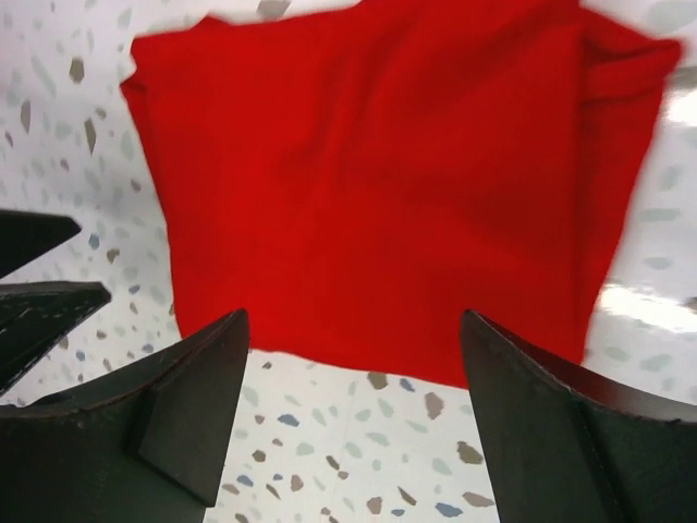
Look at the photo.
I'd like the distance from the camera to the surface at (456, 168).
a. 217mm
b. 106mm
a. 217mm
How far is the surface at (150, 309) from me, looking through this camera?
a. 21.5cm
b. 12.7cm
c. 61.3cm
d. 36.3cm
d. 36.3cm
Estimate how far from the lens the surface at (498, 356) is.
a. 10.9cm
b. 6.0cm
a. 10.9cm
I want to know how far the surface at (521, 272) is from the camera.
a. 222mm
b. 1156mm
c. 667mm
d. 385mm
a. 222mm
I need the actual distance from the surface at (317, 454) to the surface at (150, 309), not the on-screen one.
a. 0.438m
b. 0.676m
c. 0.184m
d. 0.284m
c. 0.184m
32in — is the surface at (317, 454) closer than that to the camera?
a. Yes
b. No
a. Yes
